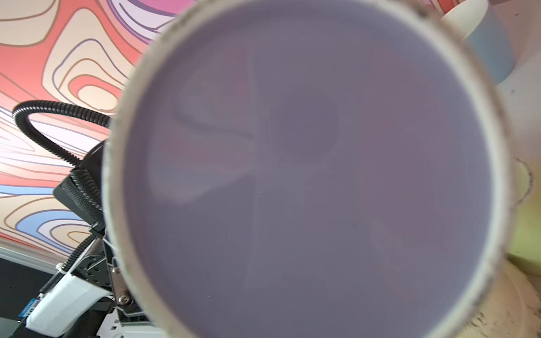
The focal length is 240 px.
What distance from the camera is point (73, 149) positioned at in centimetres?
60.2

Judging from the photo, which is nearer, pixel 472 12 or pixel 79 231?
pixel 472 12

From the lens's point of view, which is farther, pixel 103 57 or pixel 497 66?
pixel 103 57

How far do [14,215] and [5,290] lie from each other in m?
0.210

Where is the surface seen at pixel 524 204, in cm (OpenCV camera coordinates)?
(19.2, 2.5, 17.2)

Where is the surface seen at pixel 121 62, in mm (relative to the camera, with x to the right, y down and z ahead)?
(-347, -232, 567)

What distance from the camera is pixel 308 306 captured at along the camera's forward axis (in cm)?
5.7

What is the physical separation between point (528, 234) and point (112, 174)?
27.6cm

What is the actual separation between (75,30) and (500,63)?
2.596 feet

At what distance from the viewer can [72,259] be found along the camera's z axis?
31.4 centimetres

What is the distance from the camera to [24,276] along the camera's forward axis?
26.20 inches

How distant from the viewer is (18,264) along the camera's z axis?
662mm

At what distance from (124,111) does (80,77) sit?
0.670 m

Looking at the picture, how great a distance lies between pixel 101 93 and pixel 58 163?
0.652 feet

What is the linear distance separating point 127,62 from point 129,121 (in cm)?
63.2

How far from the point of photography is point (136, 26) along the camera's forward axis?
55.2 centimetres

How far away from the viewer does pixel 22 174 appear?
599 mm

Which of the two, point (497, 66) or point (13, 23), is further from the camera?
point (13, 23)

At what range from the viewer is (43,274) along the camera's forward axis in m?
0.674

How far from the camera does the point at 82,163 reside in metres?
0.230

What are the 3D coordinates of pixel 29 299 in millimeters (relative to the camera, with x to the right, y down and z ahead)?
(-663, 337, 673)

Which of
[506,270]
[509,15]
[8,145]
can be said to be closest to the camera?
[506,270]

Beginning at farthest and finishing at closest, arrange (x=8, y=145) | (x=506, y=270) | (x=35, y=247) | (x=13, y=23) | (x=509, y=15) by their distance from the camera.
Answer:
(x=35, y=247) → (x=8, y=145) → (x=13, y=23) → (x=509, y=15) → (x=506, y=270)
